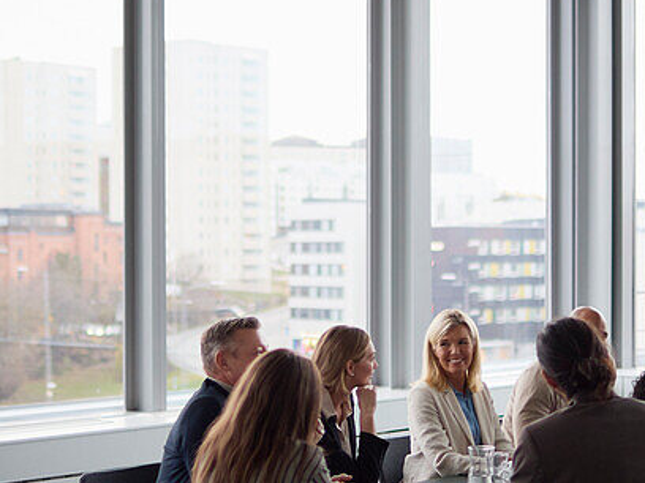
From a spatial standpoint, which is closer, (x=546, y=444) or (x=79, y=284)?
(x=546, y=444)

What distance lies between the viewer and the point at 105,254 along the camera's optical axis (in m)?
6.27

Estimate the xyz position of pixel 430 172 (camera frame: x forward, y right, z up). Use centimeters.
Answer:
(779, 61, 39)

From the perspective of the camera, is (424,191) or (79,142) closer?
(79,142)

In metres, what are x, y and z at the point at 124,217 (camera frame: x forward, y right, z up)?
(6.34, -0.91, 0.11)

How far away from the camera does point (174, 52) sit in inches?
259

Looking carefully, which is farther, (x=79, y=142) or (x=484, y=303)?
(x=484, y=303)

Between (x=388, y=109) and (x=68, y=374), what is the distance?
250 cm

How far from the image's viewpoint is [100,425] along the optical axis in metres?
6.04

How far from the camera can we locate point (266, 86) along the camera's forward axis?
7.02 metres

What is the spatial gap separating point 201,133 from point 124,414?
4.61 ft

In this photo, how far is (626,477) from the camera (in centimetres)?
345

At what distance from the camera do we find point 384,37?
7642mm

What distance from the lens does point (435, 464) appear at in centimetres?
498

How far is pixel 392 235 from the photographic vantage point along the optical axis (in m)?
7.64

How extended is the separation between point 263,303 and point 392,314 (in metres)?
0.96

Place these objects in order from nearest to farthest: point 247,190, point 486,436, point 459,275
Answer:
point 486,436 → point 247,190 → point 459,275

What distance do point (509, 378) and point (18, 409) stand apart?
3.36 meters

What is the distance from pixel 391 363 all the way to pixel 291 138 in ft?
4.65

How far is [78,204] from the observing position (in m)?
6.15

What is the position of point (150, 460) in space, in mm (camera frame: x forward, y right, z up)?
(6072, -748, -953)

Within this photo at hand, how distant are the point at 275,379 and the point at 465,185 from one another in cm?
499

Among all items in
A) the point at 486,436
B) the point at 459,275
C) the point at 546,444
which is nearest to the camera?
the point at 546,444
